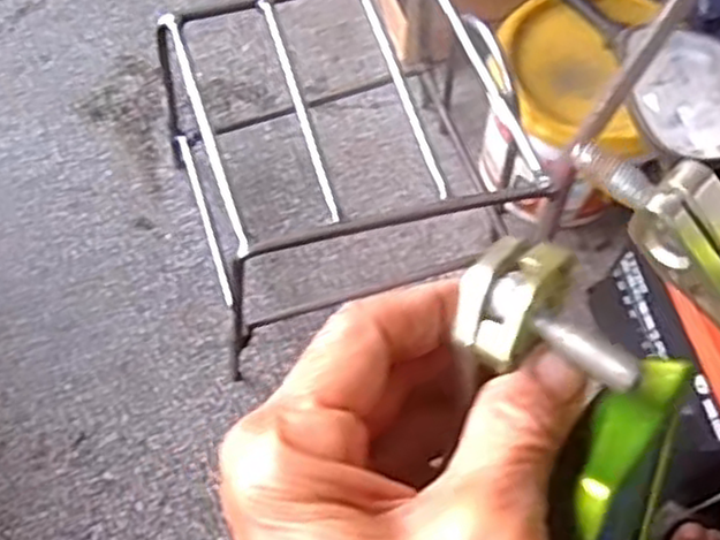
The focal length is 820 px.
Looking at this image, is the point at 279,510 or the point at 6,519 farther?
the point at 6,519

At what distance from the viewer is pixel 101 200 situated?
2.685 feet

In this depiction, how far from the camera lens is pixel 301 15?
0.940m

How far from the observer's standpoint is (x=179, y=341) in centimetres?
75.6

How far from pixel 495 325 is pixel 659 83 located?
1.729 ft

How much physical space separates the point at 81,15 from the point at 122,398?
0.470 metres

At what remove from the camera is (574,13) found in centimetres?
73.1

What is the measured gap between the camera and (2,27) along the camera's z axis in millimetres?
908

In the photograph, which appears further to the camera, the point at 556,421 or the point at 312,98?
the point at 312,98

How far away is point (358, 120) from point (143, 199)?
0.247 meters

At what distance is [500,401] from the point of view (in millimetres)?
199

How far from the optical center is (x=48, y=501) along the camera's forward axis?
2.252 feet

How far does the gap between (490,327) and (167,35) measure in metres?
0.542

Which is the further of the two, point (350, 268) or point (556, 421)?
point (350, 268)

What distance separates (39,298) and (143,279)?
10.0 centimetres

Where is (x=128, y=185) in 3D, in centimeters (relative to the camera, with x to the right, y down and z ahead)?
(-24.0, -8.7, 82.8)

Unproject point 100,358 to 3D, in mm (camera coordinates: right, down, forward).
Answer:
(-240, 82, 745)

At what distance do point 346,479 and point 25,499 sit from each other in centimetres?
59.7

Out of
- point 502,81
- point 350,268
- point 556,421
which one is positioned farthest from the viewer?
point 350,268

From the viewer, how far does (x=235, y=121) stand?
859mm

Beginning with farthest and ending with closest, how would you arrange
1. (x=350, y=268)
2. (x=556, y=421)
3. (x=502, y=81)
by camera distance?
(x=350, y=268) → (x=502, y=81) → (x=556, y=421)

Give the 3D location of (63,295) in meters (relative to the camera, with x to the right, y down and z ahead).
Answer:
(-0.284, 0.025, 0.766)

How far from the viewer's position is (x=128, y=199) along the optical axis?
0.819 m
